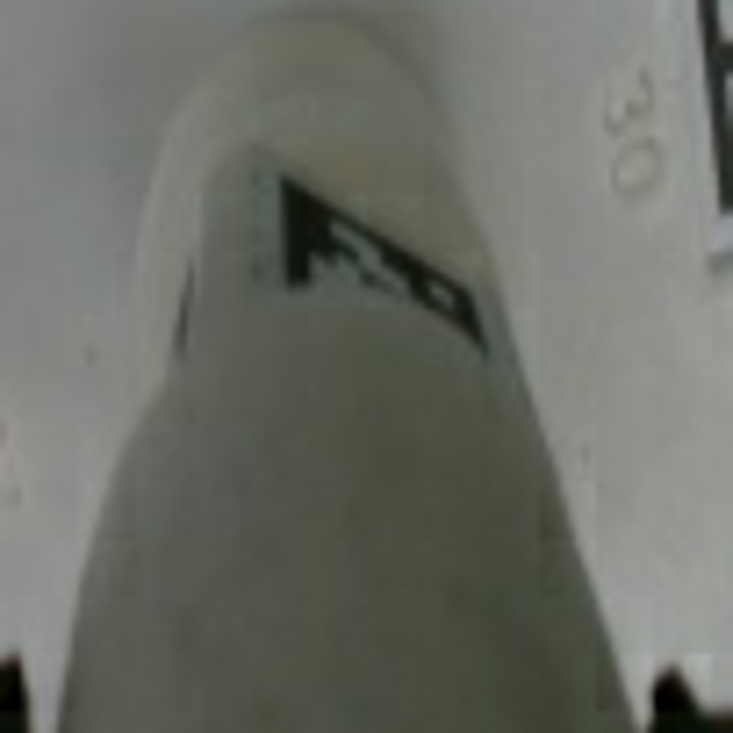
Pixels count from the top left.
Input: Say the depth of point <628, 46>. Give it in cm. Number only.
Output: 14.3
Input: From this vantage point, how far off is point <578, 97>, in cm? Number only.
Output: 14.4
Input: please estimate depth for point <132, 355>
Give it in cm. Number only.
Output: 14.2
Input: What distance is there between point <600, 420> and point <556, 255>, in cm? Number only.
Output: 1.4
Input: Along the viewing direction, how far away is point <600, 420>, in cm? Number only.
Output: 15.3
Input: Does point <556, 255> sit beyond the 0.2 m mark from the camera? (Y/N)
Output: N
